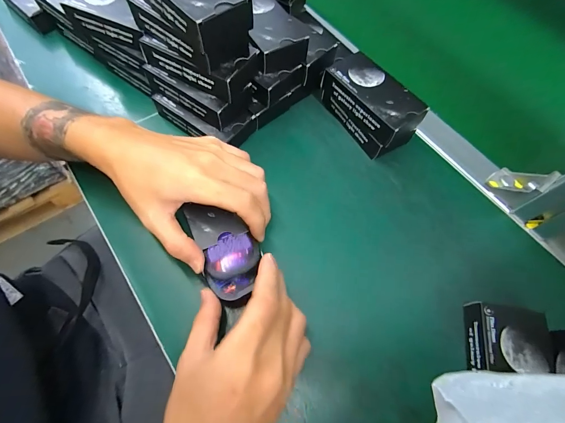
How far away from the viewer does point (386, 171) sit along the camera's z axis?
1.068ft

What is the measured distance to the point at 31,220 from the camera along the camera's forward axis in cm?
102.9

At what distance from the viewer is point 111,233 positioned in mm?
289

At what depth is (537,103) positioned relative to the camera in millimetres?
627

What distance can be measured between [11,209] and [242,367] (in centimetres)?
115.8

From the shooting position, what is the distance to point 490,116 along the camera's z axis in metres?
0.689

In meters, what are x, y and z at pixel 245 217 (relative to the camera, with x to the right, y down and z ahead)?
(-0.029, 0.004, 0.238)

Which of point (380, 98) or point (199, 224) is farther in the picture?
point (380, 98)

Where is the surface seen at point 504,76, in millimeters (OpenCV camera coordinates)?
(490, -299, 658)

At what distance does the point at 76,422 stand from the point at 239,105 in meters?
0.427

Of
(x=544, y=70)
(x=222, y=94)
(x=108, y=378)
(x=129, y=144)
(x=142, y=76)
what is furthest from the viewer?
(x=544, y=70)

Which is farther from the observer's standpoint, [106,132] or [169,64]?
[169,64]

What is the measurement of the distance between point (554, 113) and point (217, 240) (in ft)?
2.473

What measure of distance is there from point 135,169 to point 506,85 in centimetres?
78.2

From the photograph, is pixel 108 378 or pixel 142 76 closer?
pixel 142 76

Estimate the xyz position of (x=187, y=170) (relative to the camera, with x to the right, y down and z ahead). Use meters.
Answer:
(-0.073, -0.032, 0.231)

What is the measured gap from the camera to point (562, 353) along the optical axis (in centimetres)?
24.0

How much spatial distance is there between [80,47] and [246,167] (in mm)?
323

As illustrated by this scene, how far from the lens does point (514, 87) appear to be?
0.652 metres

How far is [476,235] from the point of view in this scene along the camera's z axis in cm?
31.0

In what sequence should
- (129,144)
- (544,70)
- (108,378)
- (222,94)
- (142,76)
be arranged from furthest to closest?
(544,70) > (108,378) > (142,76) > (222,94) > (129,144)

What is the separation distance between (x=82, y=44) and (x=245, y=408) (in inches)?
18.05

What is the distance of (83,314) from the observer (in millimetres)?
400
